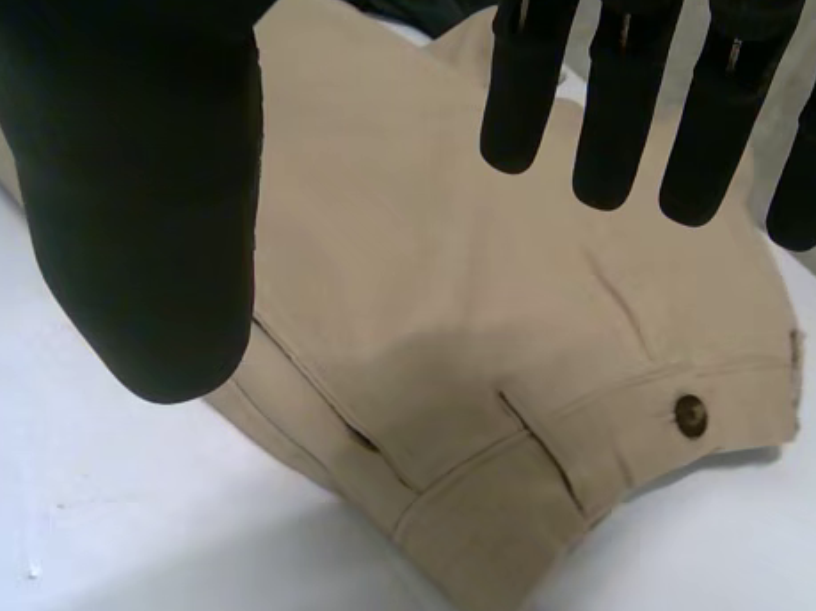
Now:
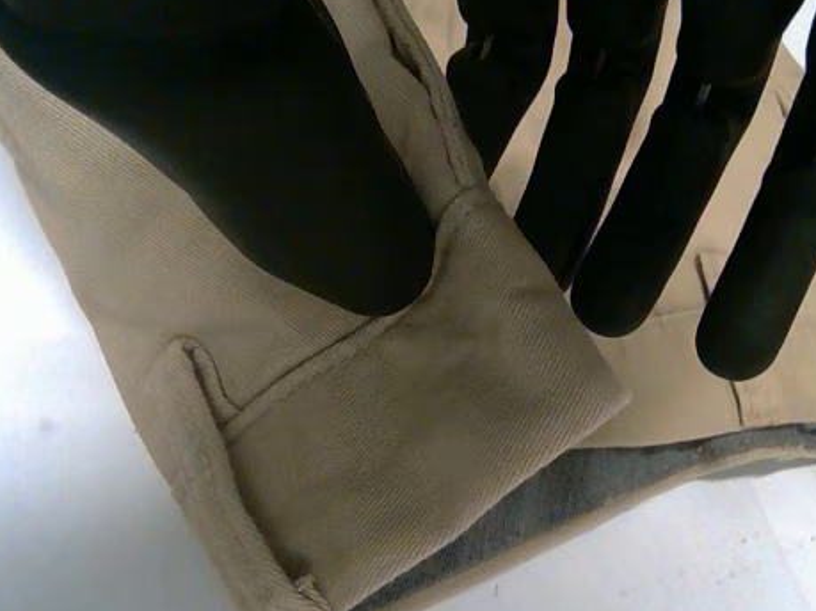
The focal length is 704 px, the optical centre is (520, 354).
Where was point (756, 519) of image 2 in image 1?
out of view
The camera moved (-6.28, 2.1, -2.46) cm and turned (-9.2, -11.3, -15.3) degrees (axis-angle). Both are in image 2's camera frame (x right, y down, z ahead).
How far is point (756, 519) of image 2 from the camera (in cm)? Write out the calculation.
In image 1: out of view, so can't triangulate
Depth ~ 21.3 cm
